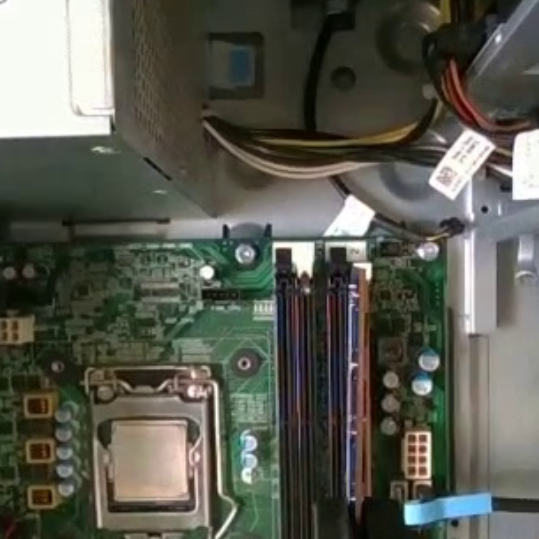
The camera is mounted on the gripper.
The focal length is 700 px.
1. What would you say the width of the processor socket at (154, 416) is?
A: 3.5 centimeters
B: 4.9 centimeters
B
